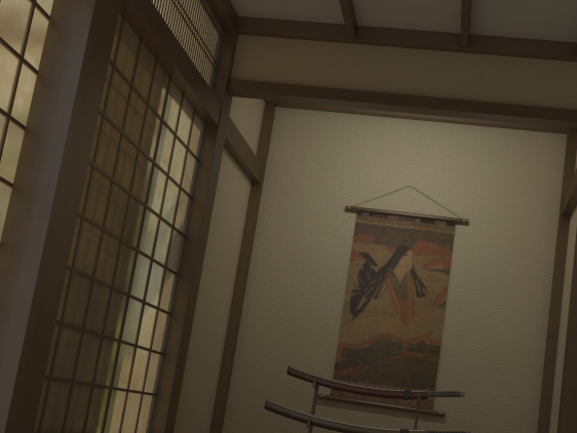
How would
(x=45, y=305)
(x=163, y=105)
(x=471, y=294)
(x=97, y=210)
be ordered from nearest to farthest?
(x=45, y=305), (x=97, y=210), (x=163, y=105), (x=471, y=294)

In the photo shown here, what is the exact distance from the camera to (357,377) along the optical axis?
267 inches

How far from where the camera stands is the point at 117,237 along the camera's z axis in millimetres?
4676

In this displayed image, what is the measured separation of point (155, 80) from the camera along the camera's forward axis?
16.4 ft

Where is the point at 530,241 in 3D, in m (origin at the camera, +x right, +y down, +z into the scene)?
(1.83, 0.19, 6.82)

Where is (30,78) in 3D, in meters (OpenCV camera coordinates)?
(-1.08, -0.58, 3.87)

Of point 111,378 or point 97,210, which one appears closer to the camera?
point 97,210

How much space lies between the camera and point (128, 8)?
436 cm

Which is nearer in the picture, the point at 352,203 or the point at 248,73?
the point at 248,73

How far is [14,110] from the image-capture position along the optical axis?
3.77 meters

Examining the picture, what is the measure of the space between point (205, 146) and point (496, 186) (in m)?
2.39

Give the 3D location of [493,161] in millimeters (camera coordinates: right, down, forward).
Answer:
(1586, -425, 7017)

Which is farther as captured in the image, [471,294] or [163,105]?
[471,294]

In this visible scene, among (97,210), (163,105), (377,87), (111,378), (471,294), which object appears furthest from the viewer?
(471,294)

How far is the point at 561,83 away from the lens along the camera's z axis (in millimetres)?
5675

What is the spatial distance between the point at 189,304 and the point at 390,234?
1.95 metres

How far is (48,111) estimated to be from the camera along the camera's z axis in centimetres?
384

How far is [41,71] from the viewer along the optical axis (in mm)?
3892

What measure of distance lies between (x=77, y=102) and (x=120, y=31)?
719 millimetres

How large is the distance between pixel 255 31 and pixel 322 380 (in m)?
2.35

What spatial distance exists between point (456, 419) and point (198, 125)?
9.35 feet

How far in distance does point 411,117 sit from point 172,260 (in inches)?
99.1

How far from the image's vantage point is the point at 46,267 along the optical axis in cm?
374
